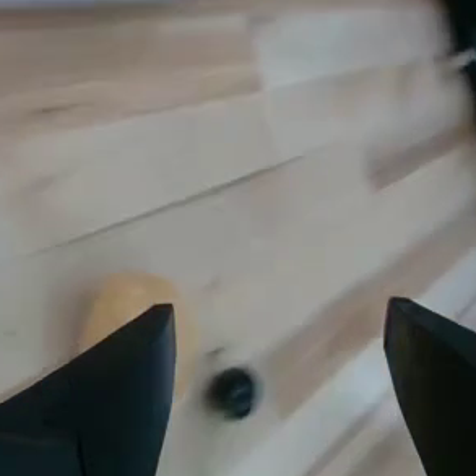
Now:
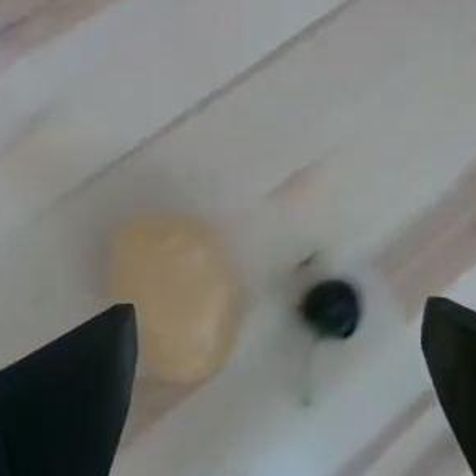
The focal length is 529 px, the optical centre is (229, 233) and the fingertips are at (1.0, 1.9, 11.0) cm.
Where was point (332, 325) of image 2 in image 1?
[234, 405]
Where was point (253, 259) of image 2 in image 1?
[181, 339]
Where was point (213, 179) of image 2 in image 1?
[162, 266]
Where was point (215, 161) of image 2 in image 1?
[165, 253]
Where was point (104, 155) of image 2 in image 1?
[88, 225]
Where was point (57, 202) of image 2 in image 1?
[43, 251]
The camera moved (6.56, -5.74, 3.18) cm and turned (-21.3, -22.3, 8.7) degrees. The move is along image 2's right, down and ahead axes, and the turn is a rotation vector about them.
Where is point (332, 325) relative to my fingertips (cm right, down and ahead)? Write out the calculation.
In image 1: (234, 405)
Lens distortion: small
With the camera's turn undone = (234, 405) rotated by (21.3, 22.3, -8.7) degrees = (460, 188)
Disparity in y = 188 − 325 = -137 px
Pixels from centre = 188 − 233 = -45 px
Depth = (focal length × move down − pixels from centre × move ahead) / disparity = (529 × (-5.74) − (-45) × 3.18) / (-137) = (-3036.46 − (-143.1)) / (-137) = -2893.36 / (-137) = 21.1 cm
Right of the camera = (x − centre x) × depth / focal length = (332 − 229) × 21.1 / 529 = 4.1 cm
Down from the camera = (y − centre y) × depth / focal length = (325 − 233) × 21.1 / 529 = 3.7 cm
Offset = (right, down, depth) − fingertips = (4.1, 3.7, 21.1) − (1.0, 1.9, 11.0) = (3.1, 1.8, 10.1) cm
Between the fingers? no
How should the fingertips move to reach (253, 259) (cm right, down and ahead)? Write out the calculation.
In image 1: (181, 339)
Lens distortion: small
With the camera's turn undone = (181, 339) rotated by (21.3, 22.3, -8.7) degrees = (395, 128)
Disparity in x = 395 − 253 = 142 px
Pixels from centre = 395 − 229 = 166 px
Depth = (focal length × move right − pixels from centre × move ahead) / disparity = (529 × 6.56 − 166 × 3.18) / 142 = (3470.24 − 527.88) / 142 = 2942.36 / 142 = 20.7 cm
Right of the camera = (x − centre x) × depth / focal length = (253 − 229) × 20.7 / 529 = 0.9 cm
Down from the camera = (y − centre y) × depth / focal length = (259 − 233) × 20.7 / 529 = 1.0 cm
Offset = (right, down, depth) − fingertips = (0.9, 1.0, 20.7) − (1.0, 1.9, 11.0) = (-0.1, -0.9, 9.7) cm
Between the fingers? no
